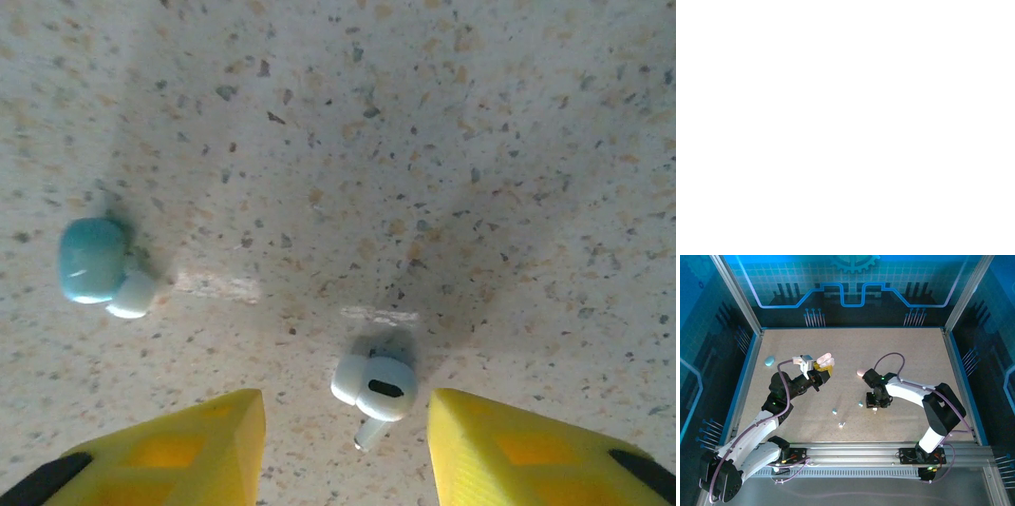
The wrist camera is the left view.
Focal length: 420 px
range to the light blue earbud at column 96, row 258 from gripper tips:
2.7 in.
the white earbud at column 375, row 387 approach depth from the jaw tips:
0.3 in.
lateral move to align with the white earbud at column 375, row 387:
Right by 0.3 in.
